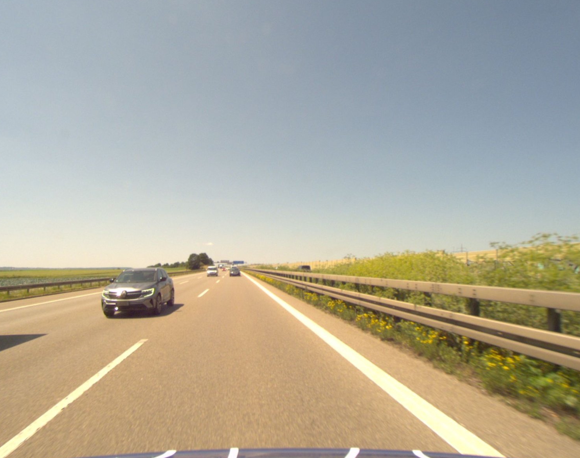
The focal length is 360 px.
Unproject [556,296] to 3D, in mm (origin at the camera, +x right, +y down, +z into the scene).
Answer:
(3529, 957, 5395)

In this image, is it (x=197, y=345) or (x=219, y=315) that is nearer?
(x=197, y=345)

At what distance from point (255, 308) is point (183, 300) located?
5929 millimetres

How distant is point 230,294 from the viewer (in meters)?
20.4

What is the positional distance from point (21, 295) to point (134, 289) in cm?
1462

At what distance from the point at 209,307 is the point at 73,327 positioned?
5.65 metres

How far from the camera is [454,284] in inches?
298

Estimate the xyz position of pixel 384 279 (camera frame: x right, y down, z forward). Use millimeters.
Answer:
(2230, 1296, 9197)

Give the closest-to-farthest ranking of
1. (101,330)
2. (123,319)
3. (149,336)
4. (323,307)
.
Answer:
1. (149,336)
2. (101,330)
3. (123,319)
4. (323,307)

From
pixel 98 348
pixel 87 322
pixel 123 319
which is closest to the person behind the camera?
pixel 98 348

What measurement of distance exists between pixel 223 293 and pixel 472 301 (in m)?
17.3

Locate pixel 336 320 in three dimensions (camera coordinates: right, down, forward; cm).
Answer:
(123, 263, 1020)

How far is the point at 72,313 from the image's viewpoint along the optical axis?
41.6 feet

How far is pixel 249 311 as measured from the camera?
1262cm

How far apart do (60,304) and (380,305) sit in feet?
51.3

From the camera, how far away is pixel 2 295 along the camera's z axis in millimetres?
17748

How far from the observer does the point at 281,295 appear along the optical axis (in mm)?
19050

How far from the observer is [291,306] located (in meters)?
13.7

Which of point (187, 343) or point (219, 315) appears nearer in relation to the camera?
point (187, 343)

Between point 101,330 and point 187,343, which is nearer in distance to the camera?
point 187,343

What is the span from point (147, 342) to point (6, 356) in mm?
2760

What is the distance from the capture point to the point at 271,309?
42.8 feet

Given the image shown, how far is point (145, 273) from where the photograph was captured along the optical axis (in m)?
12.3
